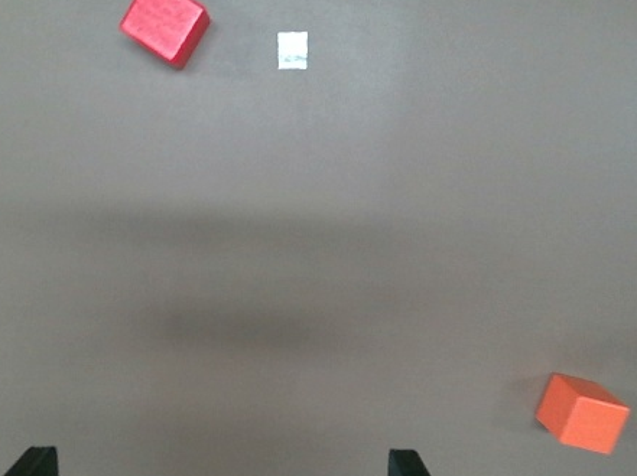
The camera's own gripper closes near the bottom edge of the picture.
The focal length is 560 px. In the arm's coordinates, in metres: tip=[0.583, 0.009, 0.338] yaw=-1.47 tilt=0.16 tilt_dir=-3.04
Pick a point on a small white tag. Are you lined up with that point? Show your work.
Small white tag: at (292, 49)
Where the gripper would land: (247, 221)
Error right in the image: about 0.042 m
Error up in the image: about 0.147 m
Image right, in the arm's axes = (cos(yaw), sin(yaw)) = (cos(-1.47), sin(-1.47)) = (0.101, -0.995)
Image up, in the arm's axes = (-sin(yaw), cos(yaw)) = (0.995, 0.101)
Move = error right * image right + error up * image up = 0.042 * (0.101, -0.995) + 0.147 * (0.995, 0.101) = (0.151, -0.027) m
Goal = tip + move = (0.583, 0.009) + (0.151, -0.027) = (0.734, -0.018) m
Distance to move = sqrt(0.151^2 + (-0.027)^2) = 0.153 m
Lined up (within 0.02 m)? 0.153 >= 0.02, so no
